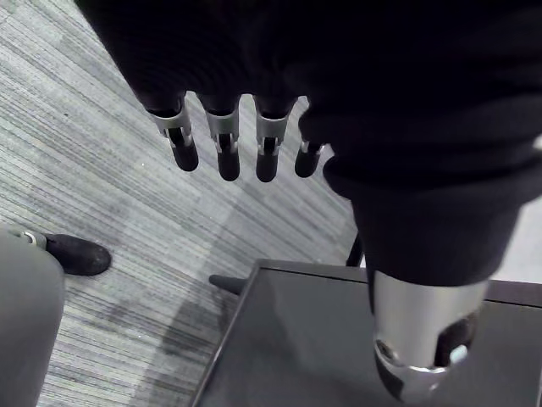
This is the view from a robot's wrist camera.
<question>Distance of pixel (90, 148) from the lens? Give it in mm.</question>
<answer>Its depth is about 524 mm.</answer>
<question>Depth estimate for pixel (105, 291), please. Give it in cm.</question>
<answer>About 52.2 cm from the camera.</answer>
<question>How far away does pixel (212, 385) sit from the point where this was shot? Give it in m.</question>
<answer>Its depth is about 0.357 m.</answer>
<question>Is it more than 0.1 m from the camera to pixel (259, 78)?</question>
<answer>No</answer>
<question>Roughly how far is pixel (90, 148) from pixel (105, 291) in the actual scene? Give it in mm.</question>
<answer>About 293 mm apart.</answer>
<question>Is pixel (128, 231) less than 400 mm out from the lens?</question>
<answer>No</answer>
